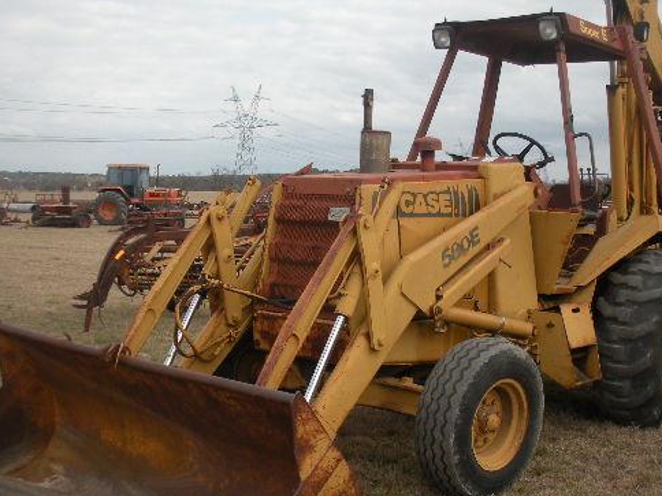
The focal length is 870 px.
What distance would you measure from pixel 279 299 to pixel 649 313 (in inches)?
94.9

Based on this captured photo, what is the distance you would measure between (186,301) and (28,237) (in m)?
21.3

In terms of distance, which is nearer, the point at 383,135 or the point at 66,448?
the point at 66,448

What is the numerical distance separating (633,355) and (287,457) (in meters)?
2.86

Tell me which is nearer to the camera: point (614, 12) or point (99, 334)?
point (614, 12)

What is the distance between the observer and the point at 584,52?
624 centimetres

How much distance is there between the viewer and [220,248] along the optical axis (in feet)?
17.1

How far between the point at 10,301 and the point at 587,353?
27.8ft

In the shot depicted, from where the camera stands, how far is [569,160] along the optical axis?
18.5ft

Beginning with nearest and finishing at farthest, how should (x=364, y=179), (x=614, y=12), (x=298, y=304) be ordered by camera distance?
1. (x=298, y=304)
2. (x=364, y=179)
3. (x=614, y=12)

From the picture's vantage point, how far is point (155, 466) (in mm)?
4268

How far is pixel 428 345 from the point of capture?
5.09m

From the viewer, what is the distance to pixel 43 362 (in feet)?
15.8

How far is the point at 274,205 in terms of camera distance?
212 inches

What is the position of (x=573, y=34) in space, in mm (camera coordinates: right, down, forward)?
(1551, -1363, 5519)

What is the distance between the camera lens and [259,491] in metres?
3.79

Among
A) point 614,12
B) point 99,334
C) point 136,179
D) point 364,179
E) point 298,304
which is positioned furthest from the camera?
point 136,179

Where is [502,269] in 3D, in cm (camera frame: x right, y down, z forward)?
(106, 14, 531)

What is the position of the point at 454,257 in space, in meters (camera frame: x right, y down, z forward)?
(0.70, 0.05, 4.89)

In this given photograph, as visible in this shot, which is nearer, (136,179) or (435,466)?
(435,466)

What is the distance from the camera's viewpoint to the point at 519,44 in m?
6.42

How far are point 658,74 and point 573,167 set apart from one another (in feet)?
6.25

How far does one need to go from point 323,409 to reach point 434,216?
1473mm
